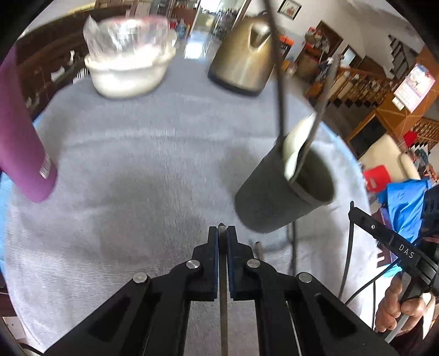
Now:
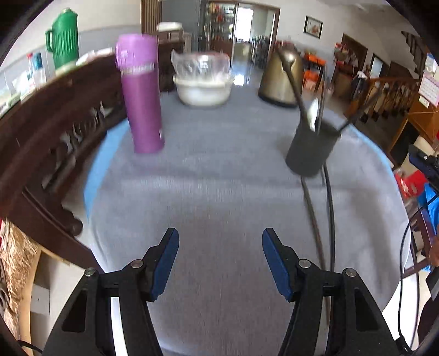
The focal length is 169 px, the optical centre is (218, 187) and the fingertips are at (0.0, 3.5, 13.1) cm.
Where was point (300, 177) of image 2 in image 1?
[253, 232]
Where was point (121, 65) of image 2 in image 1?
out of view
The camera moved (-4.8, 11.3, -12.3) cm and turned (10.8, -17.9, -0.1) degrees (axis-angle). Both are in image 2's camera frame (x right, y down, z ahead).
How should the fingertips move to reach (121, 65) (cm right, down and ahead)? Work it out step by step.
Match in image 1: out of view, so can't triangulate
Depth by eye ≈ 16.4 cm
Right of the camera ≈ -14.0 cm
Down from the camera ≈ -17.7 cm
From the fingertips = (right, down, depth) - fingertips = (-14.0, -17.7, 16.4) - (0.0, 3.5, 13.1) = (-14.0, -21.2, 3.3) cm
If I closed now, would that point be between the fingertips? no
